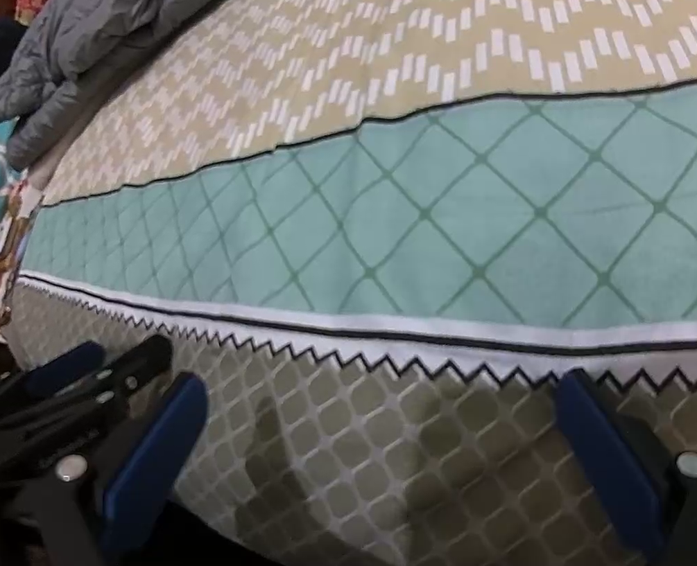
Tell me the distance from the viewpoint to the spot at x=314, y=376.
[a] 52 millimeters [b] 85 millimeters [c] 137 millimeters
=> [c]
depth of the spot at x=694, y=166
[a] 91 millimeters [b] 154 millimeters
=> [a]
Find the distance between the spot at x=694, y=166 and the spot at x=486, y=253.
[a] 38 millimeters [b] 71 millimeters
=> [b]
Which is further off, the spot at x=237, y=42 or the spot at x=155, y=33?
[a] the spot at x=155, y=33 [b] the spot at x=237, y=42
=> [a]
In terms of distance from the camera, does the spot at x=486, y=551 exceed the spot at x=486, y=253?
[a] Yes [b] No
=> [b]
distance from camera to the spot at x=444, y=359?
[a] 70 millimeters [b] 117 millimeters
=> [b]
